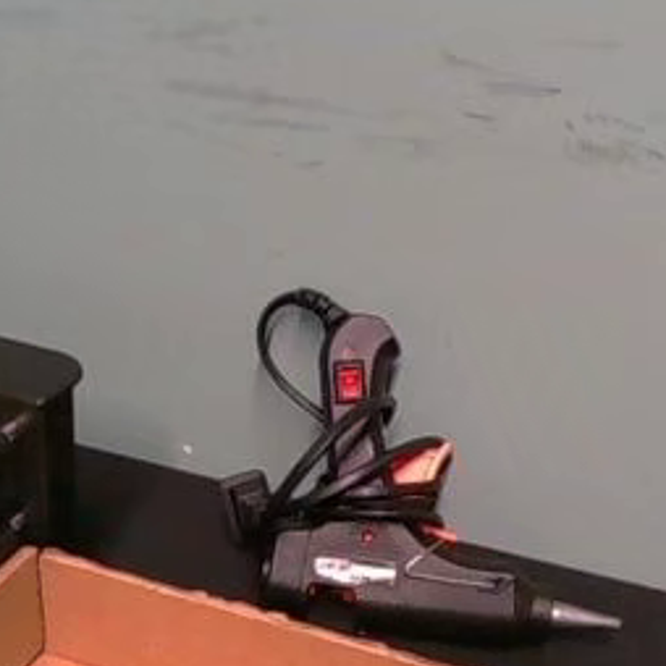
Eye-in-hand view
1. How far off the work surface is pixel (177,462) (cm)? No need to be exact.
Its height is 0 centimetres.
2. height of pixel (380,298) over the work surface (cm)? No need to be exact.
It's 10 centimetres up.
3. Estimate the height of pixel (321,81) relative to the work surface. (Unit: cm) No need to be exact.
It's 17 centimetres up.
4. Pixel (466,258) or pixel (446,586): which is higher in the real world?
It's pixel (466,258).
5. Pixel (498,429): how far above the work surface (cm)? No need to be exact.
Its height is 5 centimetres.
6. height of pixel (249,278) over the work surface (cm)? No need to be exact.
It's 9 centimetres up.
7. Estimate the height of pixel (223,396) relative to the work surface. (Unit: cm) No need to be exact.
Its height is 4 centimetres.
